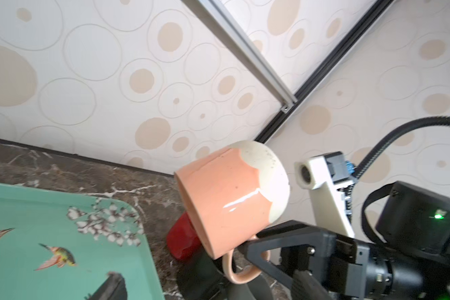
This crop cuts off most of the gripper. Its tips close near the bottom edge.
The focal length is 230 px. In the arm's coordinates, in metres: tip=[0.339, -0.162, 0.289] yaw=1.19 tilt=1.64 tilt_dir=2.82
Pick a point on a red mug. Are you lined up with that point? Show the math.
Red mug: pixel (182, 240)
Going straight down, the gripper lands: below the picture
Error right in the picture: about 0.119 m
Error up in the picture: about 0.320 m
Picture right, in the arm's axes = (cos(yaw), sin(yaw)) = (cos(1.19), sin(1.19)) = (0.372, 0.928)
Picture up, in the arm's axes = (-sin(yaw), cos(yaw)) = (-0.928, 0.372)
Move = error right * picture right + error up * picture up = 0.119 * (0.372, 0.928) + 0.320 * (-0.928, 0.372) = (-0.253, 0.229) m
Target = tip + move = (0.339, -0.162) + (-0.253, 0.229) = (0.086, 0.067) m
Length of the move = sqrt((-0.253)^2 + 0.229^2) = 0.341 m
Lined up (within 0.02 m)? 0.341 >= 0.02, so no
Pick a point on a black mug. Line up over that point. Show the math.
Black mug: pixel (203, 283)
Going straight down, the gripper lands: below the picture
Error right in the picture: about 0.170 m
Error up in the picture: about 0.245 m
Picture right, in the arm's axes = (cos(yaw), sin(yaw)) = (cos(1.19), sin(1.19)) = (0.372, 0.928)
Picture up, in the arm's axes = (-sin(yaw), cos(yaw)) = (-0.928, 0.372)
Move = error right * picture right + error up * picture up = 0.170 * (0.372, 0.928) + 0.245 * (-0.928, 0.372) = (-0.164, 0.249) m
Target = tip + move = (0.339, -0.162) + (-0.164, 0.249) = (0.175, 0.087) m
Length of the move = sqrt((-0.164)^2 + 0.249^2) = 0.298 m
Lined up to begin with (within 0.02 m)? 0.298 >= 0.02, so no
